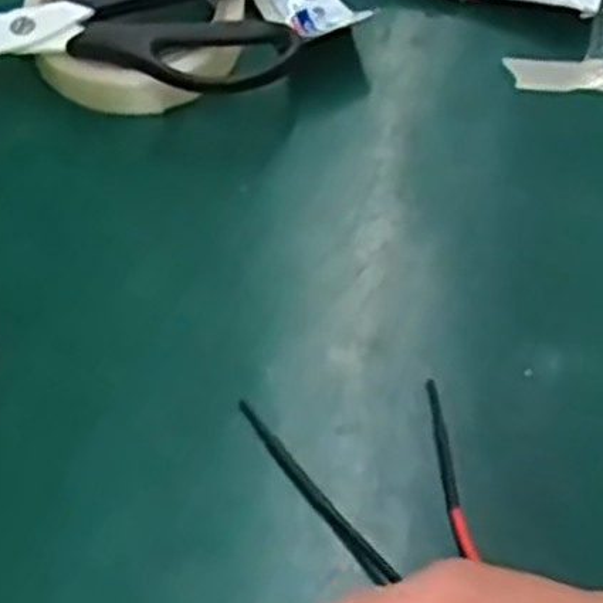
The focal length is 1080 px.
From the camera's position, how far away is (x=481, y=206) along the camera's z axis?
44.4cm

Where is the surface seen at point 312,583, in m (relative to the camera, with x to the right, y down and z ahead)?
(0.004, 0.091, 0.355)

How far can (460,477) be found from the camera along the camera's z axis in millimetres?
376

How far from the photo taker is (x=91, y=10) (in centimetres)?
46.5

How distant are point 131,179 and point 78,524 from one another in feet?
0.49

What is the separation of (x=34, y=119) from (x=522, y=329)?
22.4 cm

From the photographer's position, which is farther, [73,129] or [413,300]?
[73,129]

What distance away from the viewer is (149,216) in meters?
0.44

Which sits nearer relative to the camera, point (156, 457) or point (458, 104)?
point (156, 457)

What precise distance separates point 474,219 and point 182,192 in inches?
4.80

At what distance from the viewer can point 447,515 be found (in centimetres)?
36.8

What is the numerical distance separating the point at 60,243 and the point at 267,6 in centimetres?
15.5

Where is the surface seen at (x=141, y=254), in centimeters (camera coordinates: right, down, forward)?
(-6.3, -1.9, 42.7)

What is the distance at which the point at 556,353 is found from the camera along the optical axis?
0.41 meters

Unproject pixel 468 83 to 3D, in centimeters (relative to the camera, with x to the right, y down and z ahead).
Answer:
(7.6, -9.9, 48.0)

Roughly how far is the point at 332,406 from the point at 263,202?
10.1 cm

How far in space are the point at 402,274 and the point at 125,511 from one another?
140mm

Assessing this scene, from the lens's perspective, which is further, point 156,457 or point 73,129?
point 73,129

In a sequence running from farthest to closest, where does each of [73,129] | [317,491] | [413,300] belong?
[73,129] → [413,300] → [317,491]

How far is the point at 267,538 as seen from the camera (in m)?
0.36

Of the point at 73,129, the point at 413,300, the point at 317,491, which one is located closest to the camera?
the point at 317,491

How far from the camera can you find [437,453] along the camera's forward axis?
383 mm

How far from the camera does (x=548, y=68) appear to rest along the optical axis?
479 mm
